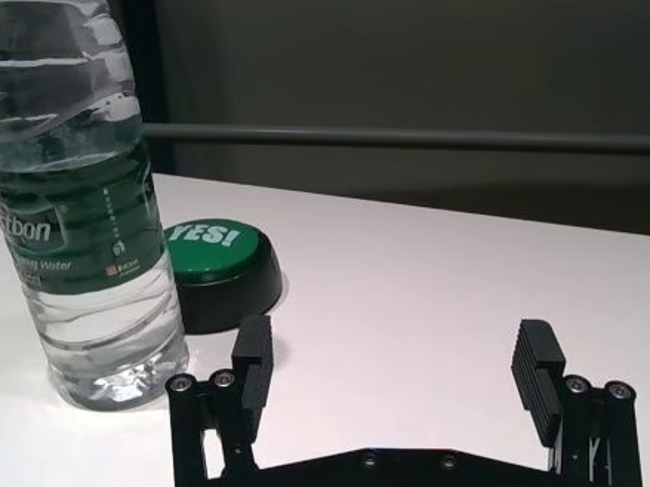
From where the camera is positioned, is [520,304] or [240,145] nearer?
[520,304]

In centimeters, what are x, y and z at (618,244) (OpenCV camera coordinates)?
(21.4, 0.1, 41.4)

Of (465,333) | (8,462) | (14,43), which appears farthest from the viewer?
(465,333)

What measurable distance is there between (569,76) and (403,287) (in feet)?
2.050

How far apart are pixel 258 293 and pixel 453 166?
69.7cm

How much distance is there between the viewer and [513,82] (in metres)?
0.863

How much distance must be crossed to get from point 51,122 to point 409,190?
0.838 m

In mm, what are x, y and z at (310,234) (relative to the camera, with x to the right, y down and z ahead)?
(-10, -6, 439)

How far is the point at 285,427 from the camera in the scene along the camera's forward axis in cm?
27.4

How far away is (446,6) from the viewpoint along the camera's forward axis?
82.6 cm

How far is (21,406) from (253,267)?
137 mm

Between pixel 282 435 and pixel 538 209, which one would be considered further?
pixel 538 209

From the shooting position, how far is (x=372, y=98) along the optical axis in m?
0.920

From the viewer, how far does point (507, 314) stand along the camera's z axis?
345 millimetres

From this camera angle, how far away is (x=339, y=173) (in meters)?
1.018

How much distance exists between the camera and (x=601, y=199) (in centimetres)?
94.7

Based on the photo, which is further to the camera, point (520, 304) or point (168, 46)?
point (168, 46)

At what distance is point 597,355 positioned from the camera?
0.310 meters

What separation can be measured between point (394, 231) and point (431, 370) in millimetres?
154

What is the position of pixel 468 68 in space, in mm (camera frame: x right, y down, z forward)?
(215, -260, 866)

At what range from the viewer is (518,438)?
0.262m

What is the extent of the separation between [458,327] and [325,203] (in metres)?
0.187

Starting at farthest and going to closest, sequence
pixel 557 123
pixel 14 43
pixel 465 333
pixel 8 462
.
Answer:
pixel 557 123 > pixel 465 333 > pixel 8 462 > pixel 14 43
